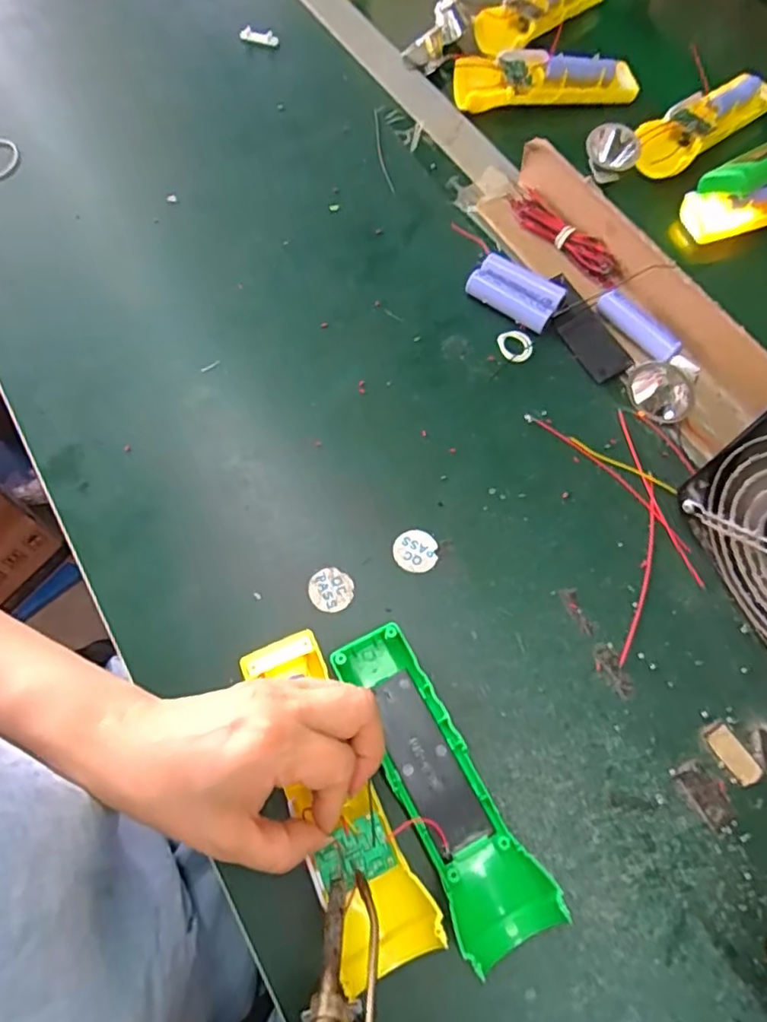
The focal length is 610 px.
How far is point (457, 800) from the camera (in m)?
0.30
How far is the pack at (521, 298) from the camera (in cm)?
44.5
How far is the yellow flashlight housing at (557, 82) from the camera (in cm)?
53.5
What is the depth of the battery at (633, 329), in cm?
42.5
